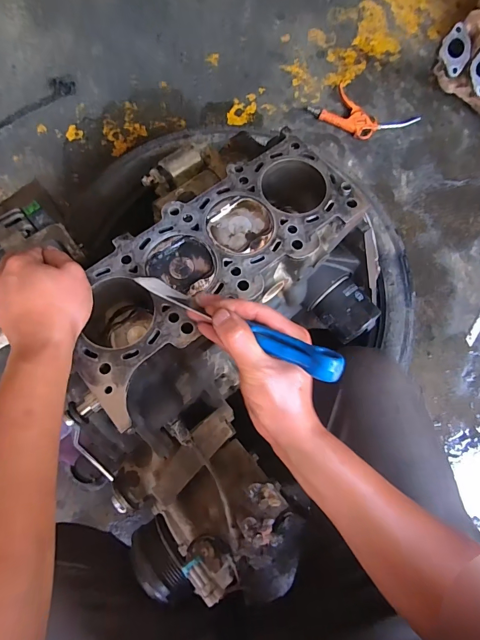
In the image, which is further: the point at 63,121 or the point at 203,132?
the point at 63,121

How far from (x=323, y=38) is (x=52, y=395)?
3.089 ft

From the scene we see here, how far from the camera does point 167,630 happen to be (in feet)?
1.334

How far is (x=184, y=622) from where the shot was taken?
417 millimetres

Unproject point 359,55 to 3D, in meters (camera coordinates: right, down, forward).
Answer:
(0.270, -0.597, 0.820)

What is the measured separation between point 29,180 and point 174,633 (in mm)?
824

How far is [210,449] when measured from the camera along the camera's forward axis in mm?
465

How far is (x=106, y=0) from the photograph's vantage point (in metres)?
0.820

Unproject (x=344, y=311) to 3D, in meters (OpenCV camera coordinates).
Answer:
(0.136, -0.011, 0.472)

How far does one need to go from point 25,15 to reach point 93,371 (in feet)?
3.043

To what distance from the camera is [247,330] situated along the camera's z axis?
28.8 cm

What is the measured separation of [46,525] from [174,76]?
88.1 cm

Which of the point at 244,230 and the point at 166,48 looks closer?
the point at 244,230

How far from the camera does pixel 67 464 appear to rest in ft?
2.281

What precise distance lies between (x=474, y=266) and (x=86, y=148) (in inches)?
34.07

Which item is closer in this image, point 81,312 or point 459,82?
point 81,312

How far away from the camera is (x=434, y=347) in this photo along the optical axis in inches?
29.63

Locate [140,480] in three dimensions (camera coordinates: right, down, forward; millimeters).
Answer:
(-124, 200, 452)

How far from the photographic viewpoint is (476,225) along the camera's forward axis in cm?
78.3

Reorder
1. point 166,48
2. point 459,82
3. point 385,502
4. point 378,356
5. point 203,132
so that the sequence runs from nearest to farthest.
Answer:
point 385,502 < point 378,356 < point 203,132 < point 459,82 < point 166,48

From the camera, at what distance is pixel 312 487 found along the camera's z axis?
314 mm

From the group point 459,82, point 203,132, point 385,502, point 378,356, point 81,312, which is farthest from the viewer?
point 459,82

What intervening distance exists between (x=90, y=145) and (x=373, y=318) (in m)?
0.689
